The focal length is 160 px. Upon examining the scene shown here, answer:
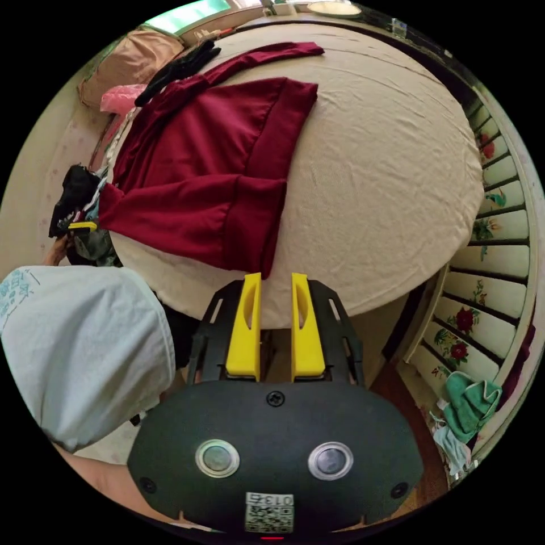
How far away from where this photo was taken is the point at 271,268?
0.708ft

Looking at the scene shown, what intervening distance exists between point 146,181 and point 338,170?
384mm

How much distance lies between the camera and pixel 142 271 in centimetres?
28.9

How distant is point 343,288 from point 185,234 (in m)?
0.245

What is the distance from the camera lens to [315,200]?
0.189m

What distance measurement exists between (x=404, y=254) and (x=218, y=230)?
257 mm

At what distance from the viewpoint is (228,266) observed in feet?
0.720

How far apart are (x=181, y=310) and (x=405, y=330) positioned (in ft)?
3.652

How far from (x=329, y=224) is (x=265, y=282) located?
0.382ft

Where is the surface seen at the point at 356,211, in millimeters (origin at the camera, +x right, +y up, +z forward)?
(109, 83, 177)

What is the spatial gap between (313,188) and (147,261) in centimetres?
34.8

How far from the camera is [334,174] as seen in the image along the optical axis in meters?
0.177

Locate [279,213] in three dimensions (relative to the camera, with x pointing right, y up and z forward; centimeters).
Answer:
(0.9, 8.2, 19.7)

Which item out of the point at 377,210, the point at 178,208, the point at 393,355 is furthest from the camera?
the point at 393,355

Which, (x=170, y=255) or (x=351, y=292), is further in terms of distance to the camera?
(x=170, y=255)

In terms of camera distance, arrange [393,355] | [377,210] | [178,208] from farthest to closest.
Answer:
[393,355] → [178,208] → [377,210]

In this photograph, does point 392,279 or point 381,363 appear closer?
point 392,279

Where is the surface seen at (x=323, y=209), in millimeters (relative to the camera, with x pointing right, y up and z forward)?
(66, 85, 188)

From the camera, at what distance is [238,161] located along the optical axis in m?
0.196

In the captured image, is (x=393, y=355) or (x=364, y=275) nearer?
(x=364, y=275)

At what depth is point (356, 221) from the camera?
17.9 centimetres

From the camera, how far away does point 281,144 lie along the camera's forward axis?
6.88 inches

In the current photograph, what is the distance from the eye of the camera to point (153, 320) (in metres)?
0.248
